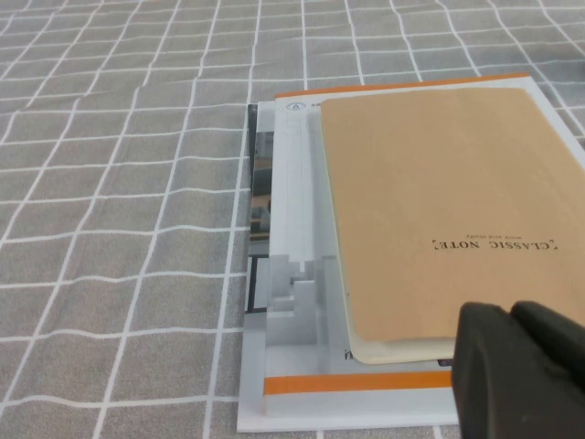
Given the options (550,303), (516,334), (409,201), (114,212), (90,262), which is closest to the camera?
(516,334)

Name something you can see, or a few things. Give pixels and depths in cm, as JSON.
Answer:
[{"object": "tan notebook", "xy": [438, 202], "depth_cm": 29.0}]

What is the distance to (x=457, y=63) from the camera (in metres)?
0.48

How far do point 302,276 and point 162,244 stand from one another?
0.327ft

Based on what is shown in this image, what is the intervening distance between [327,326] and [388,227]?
6.0 centimetres

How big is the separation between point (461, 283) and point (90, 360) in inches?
7.07

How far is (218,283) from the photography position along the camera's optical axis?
30.5 centimetres

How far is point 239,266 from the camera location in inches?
12.37

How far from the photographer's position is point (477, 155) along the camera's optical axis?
321mm

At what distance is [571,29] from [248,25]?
0.31 meters

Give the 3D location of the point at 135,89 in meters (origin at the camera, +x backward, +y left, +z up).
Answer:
(-0.495, 0.134, 0.122)

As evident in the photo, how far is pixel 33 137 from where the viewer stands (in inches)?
17.43

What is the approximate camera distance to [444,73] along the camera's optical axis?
0.47m

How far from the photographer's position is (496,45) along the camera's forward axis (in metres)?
0.50

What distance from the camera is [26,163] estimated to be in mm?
415

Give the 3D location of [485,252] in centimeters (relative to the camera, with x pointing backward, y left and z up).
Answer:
(-26.1, -9.3, -1.2)

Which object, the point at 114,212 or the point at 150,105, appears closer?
the point at 114,212
